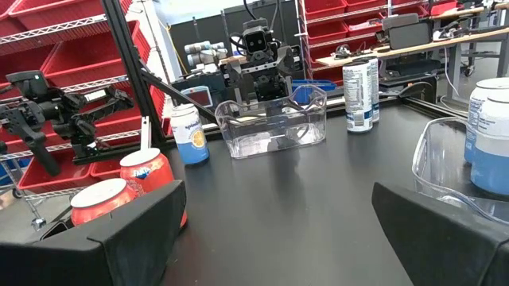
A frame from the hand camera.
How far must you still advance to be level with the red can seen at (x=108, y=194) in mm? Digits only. 134
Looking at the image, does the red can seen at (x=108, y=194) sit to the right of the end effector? No
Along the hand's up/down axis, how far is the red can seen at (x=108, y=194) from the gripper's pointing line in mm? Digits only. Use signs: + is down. +86
